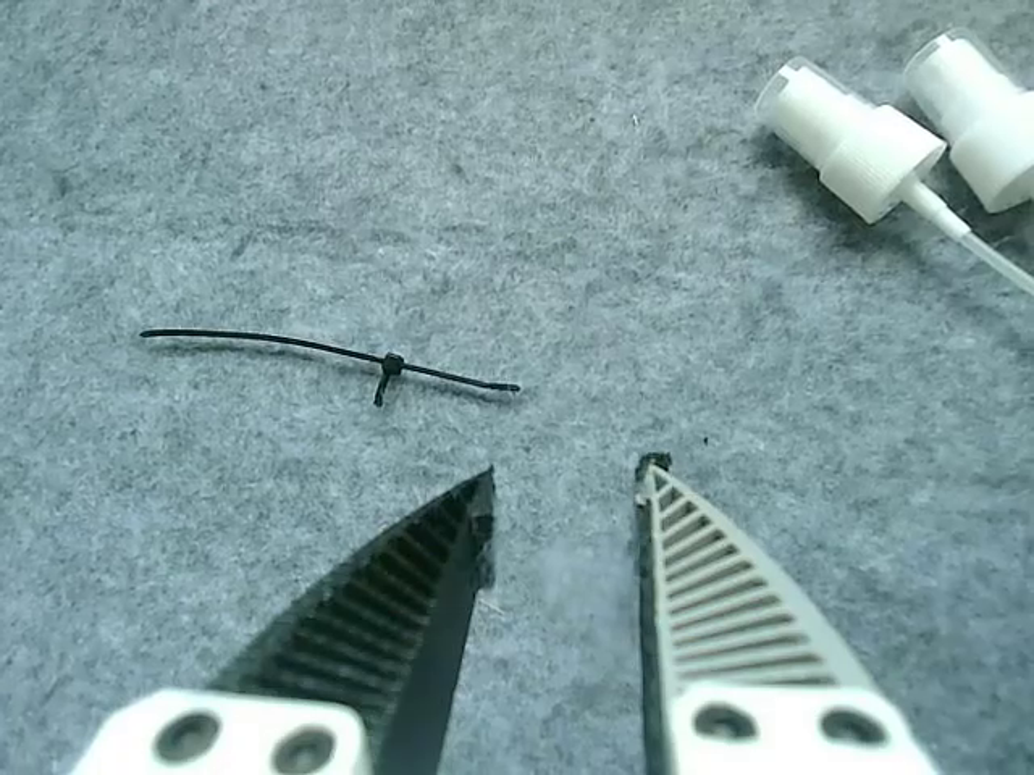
[INFO] the white cap at (870, 154) camera distance: 167 millimetres
[INFO] object length the white cap at (870, 154): 44 millimetres
